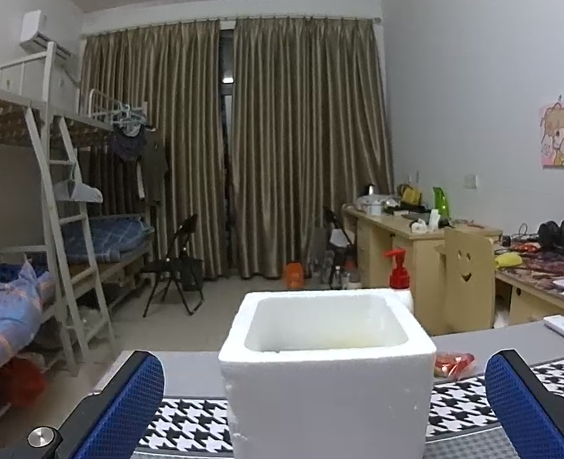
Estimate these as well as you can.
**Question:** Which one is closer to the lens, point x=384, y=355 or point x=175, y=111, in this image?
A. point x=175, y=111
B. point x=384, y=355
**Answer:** B

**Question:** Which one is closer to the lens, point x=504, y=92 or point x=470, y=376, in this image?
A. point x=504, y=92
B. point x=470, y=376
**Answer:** B

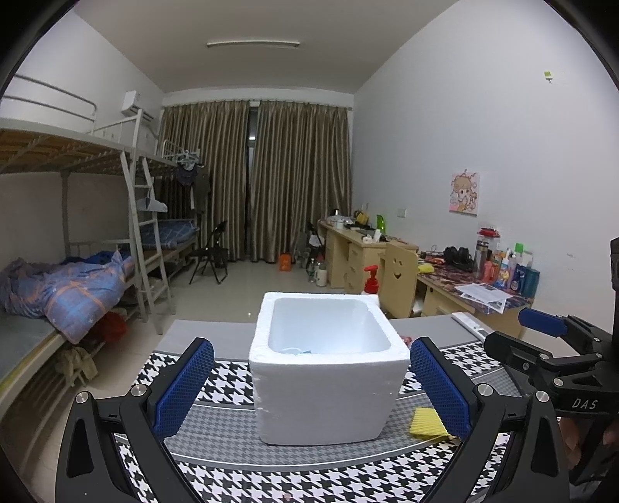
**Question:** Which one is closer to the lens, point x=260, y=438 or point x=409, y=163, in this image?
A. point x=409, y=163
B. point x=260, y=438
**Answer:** B

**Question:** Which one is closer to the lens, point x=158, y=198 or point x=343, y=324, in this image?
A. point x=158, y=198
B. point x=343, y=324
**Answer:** B

